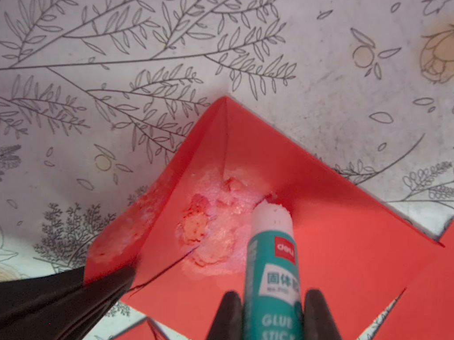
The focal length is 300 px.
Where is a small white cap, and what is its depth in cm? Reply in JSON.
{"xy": [271, 217], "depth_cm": 10.1}
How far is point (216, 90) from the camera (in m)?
0.113
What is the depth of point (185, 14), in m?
0.108
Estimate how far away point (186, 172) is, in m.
0.120
